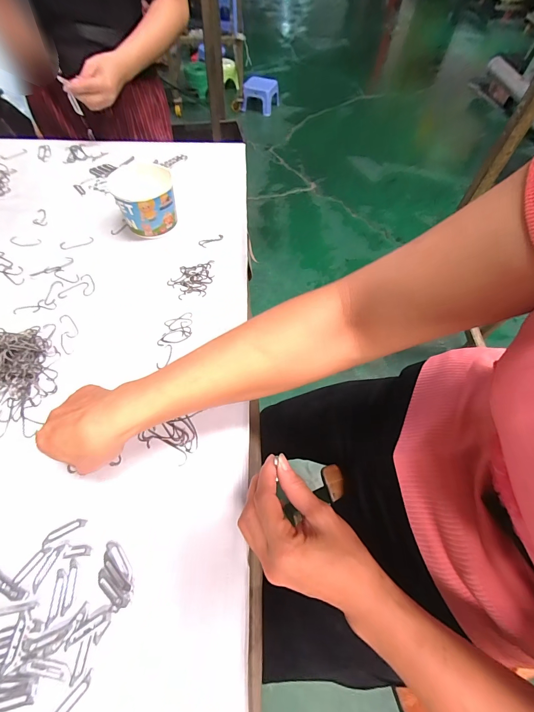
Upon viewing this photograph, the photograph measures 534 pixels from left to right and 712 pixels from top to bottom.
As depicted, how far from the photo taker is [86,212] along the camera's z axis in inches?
21.03

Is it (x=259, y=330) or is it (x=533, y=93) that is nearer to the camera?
(x=259, y=330)

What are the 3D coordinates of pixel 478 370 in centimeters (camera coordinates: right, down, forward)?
(22.3, 1.5, 33.4)

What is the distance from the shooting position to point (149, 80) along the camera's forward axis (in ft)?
2.368

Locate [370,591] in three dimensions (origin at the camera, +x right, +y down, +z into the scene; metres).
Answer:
(0.075, 0.171, 0.229)

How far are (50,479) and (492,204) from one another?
0.434m

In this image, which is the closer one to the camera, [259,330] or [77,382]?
[259,330]

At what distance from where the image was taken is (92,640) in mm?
260

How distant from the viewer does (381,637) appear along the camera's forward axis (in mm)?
226

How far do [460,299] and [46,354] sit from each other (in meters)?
0.442

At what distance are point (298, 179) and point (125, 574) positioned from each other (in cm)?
214.0

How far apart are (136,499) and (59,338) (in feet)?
0.767

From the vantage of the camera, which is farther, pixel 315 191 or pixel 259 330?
pixel 315 191

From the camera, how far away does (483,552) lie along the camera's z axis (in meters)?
0.256

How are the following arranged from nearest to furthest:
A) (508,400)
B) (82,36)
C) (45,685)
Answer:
(508,400)
(45,685)
(82,36)

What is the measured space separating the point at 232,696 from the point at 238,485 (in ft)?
0.497

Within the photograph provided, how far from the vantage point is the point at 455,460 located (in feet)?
0.934

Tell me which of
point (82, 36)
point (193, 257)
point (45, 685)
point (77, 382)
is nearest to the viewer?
point (45, 685)

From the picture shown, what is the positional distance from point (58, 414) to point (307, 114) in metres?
2.829

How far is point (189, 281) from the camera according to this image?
18.29 inches

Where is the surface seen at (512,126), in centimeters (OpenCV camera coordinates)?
(46.3, -43.2, 59.7)

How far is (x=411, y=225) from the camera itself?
173.0 centimetres

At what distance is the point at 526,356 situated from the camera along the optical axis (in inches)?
7.51
